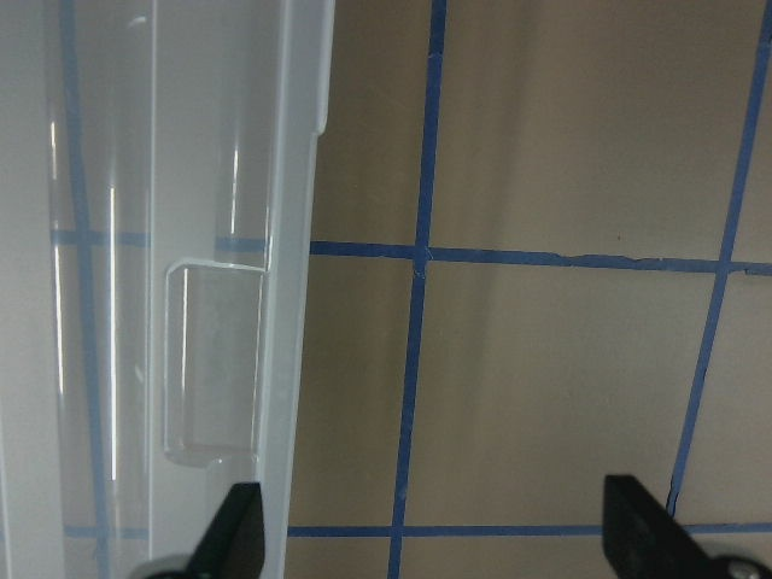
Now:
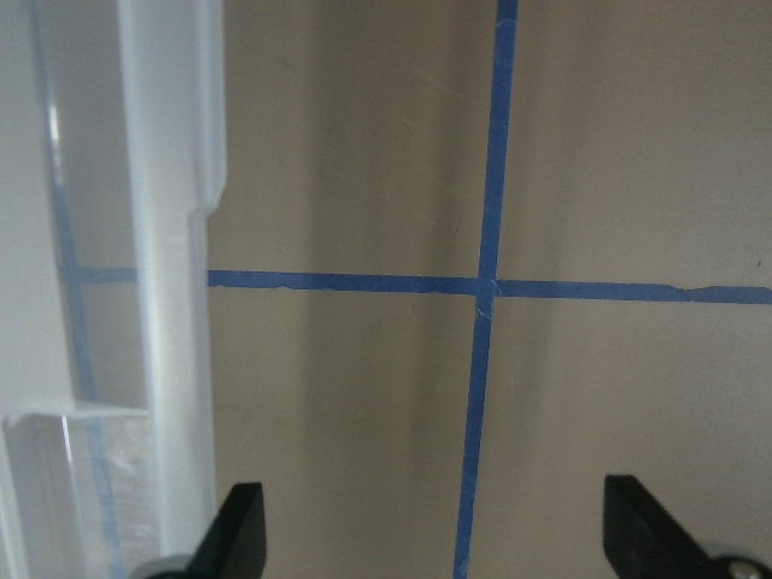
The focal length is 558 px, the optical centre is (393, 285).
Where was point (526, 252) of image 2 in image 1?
[451, 226]
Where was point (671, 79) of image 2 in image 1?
[551, 101]
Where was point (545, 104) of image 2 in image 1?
[464, 115]
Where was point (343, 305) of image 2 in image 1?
[310, 266]
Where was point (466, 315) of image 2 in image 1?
[406, 275]
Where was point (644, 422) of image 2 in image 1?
[542, 363]
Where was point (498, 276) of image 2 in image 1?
[430, 244]
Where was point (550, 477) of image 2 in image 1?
[472, 410]
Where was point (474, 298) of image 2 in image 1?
[412, 261]
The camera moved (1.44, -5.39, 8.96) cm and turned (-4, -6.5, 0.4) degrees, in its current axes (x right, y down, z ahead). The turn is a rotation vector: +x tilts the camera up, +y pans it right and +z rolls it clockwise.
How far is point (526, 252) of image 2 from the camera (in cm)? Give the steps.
Match in image 1: (451, 226)
Lens distortion: small
Without the rotation = (451, 226) rotated by (4, 6.5, -0.4) degrees = (516, 184)
Disparity in y = 184 − 252 = -68 px
Pixels from centre = 184 − 285 = -101 px
Depth = (focal length × move down − pixels from centre × move ahead) / disparity = (558 × (-5.39) − (-101) × 8.96) / (-68) = (-3007.62 − (-904.96)) / (-68) = -2102.66 / (-68) = 30.9 cm
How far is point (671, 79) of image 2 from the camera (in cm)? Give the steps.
Match in image 1: (551, 101)
Lens distortion: small
Without the rotation = (551, 101) rotated by (4, 6.5, -0.4) degrees = (626, 47)
Disparity in x = 626 − 671 = -45 px
Pixels from centre = 626 − 393 = 233 px
Depth = (focal length × move right − pixels from centre × move ahead) / disparity = (558 × 1.44 − 233 × 8.96) / (-45) = (803.52 − 2087.68) / (-45) = -1284.16 / (-45) = 28.5 cm
